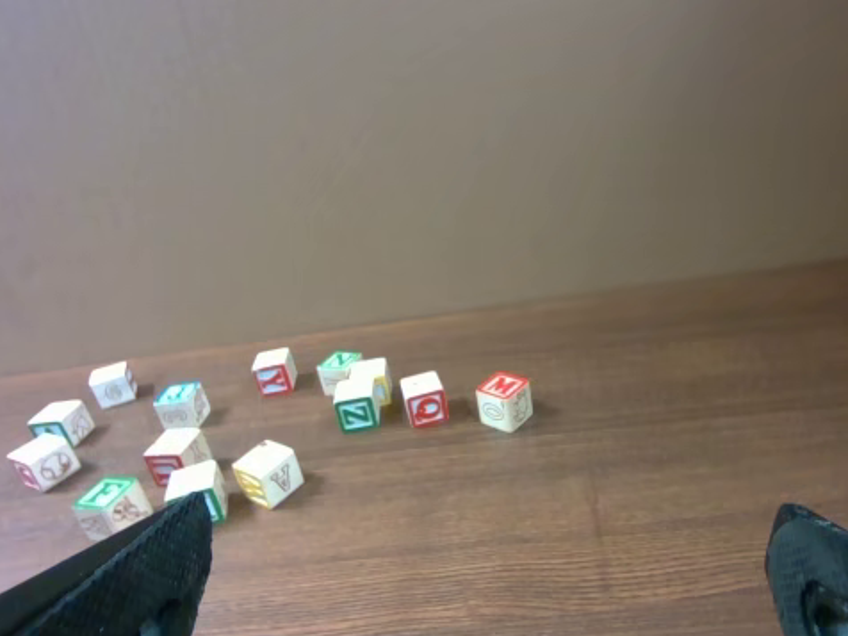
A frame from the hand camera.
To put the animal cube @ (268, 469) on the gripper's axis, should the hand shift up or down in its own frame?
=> down
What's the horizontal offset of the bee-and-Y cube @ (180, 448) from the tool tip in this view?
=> 22.5 cm left
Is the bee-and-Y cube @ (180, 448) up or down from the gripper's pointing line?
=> down
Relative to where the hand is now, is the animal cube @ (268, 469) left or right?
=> left
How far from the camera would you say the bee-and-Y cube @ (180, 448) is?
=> 41.5 cm
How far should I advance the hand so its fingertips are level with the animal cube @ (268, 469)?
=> 23.3 cm
